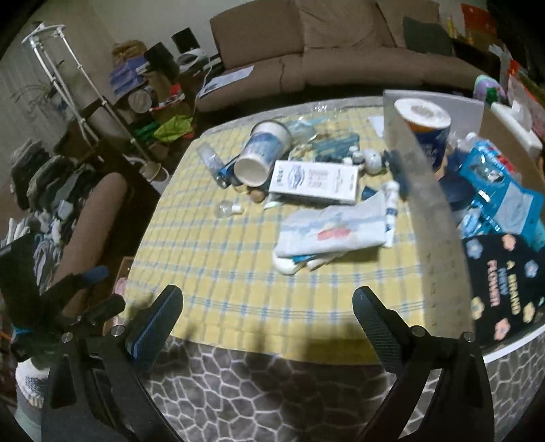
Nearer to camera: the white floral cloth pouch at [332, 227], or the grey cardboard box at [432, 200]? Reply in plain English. I'd say the grey cardboard box.
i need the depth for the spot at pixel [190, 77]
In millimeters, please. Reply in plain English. 917 millimetres, roughly.
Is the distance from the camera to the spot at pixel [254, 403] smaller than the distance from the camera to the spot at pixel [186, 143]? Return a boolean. true
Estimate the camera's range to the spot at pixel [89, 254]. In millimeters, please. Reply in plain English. It's about 575 millimetres away.
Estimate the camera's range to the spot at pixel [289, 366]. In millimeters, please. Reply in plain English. Maybe 204 millimetres.
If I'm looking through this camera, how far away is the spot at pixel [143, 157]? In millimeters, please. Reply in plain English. Somewhere near 1122 millimetres.
